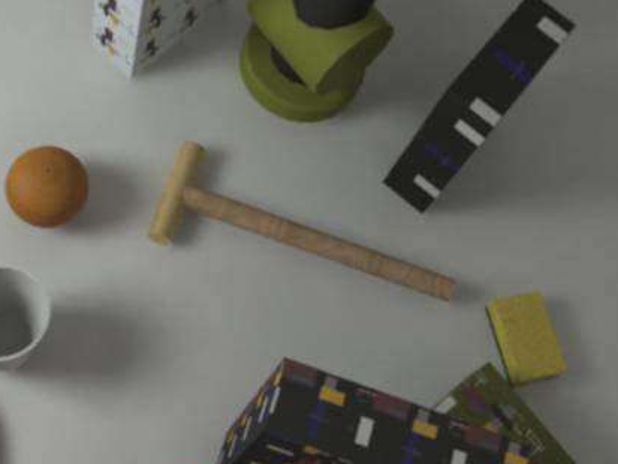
**From where this photo was taken, how far away is the point at (273, 38)?**
around 1.106 m

**Would you say the point at (614, 166) lies more than 3 m from where the camera is?**
no

**Is the camera more than 0.5 m away from the point at (267, 336)?**
yes

**What distance separates the point at (335, 60) from the camera?**
around 1.061 m

**I'm wondering how far the point at (614, 166) is from the point at (183, 15).**
around 0.529 m

**In the actual world, the point at (267, 336) is how far from the point at (273, 38)?**
around 0.306 m

